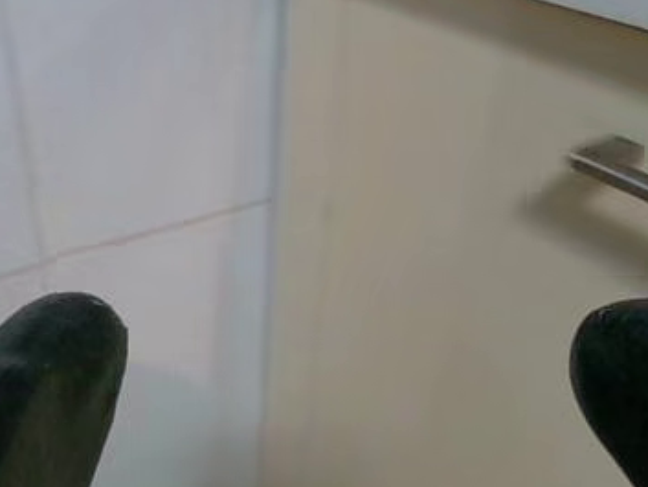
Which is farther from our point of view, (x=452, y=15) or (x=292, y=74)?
(x=292, y=74)

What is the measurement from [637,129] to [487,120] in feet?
0.270

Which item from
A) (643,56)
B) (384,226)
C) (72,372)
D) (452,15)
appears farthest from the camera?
(384,226)

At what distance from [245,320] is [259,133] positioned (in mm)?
165

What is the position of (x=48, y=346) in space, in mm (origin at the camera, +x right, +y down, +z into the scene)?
(-29, 11, 78)

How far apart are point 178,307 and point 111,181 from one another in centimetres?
12.4

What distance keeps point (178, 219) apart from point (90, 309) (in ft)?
1.460

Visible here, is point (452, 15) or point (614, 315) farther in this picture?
point (452, 15)

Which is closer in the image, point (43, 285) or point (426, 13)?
point (426, 13)

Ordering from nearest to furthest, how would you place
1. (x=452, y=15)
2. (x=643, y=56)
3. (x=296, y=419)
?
(x=643, y=56) → (x=452, y=15) → (x=296, y=419)

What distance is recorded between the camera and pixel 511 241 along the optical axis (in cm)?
38.3

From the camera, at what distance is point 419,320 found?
1.516ft

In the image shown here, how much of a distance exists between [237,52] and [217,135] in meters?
0.058

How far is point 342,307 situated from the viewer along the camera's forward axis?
0.523 metres

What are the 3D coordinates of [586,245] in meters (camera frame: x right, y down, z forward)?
(0.120, 0.001, 0.345)

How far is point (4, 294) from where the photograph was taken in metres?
0.476

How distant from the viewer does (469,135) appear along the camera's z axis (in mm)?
389

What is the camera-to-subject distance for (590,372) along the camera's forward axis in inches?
3.95

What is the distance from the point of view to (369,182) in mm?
463

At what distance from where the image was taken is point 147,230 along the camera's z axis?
522 millimetres

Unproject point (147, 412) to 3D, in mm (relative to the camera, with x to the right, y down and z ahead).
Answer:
(-144, 138, 599)

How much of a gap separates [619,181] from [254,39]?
28.5 cm

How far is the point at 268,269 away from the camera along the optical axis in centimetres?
58.7
